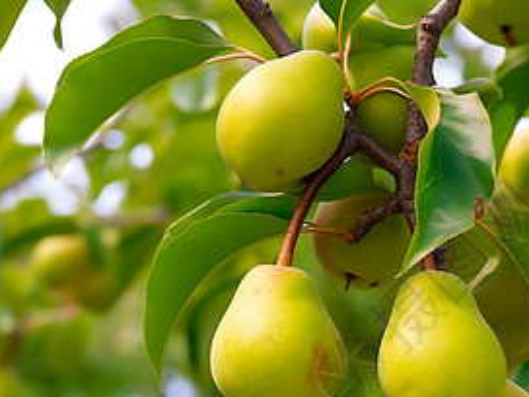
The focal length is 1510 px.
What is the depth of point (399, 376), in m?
0.705
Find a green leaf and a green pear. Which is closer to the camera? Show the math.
Green leaf: at (121, 78), depth ≈ 83.0 cm
Green pear: at (440, 355), depth ≈ 69.7 cm
Compare the depths: 69.7 < 83.0
Answer: green pear
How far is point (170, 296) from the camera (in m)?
0.802
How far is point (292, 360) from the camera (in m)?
0.715
